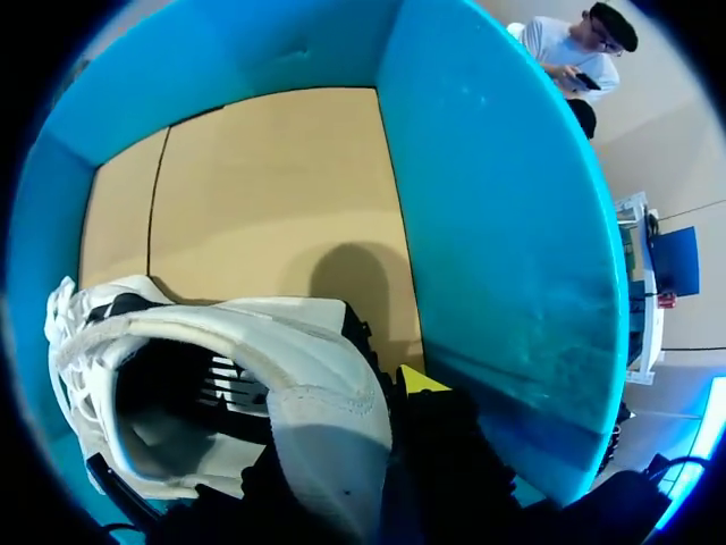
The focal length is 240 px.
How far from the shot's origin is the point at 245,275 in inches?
5.60

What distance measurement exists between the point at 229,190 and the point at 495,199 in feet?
0.560

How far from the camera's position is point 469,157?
3.34 inches

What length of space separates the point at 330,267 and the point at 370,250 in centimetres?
2.9

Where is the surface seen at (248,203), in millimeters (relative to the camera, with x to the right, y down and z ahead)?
(-92, -53, 146)

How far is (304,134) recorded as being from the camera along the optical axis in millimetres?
158

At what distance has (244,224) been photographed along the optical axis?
0.474ft

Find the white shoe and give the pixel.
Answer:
(227, 374)

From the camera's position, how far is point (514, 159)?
62mm

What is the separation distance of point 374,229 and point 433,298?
62 mm

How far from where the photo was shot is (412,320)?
16.5 centimetres

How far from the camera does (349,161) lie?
0.537ft

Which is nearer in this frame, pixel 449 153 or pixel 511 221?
pixel 511 221

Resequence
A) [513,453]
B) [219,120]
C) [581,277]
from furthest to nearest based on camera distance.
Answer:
[219,120] > [513,453] > [581,277]

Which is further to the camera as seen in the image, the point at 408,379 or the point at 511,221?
the point at 408,379

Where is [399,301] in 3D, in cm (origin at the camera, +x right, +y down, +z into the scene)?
(1.5, 1.5, 16.3)

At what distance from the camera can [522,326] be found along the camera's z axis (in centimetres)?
7.1

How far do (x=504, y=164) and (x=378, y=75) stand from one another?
0.176m
